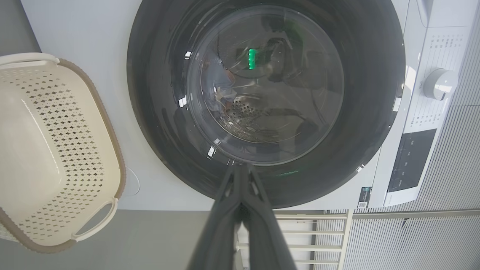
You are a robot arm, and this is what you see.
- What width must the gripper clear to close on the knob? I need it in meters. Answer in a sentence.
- Measured across, the knob comes to 0.052 meters.
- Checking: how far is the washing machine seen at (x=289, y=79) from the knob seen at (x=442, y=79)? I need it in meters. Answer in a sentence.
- The knob seen at (x=442, y=79) lies at a distance from the washing machine seen at (x=289, y=79) of about 0.286 meters.
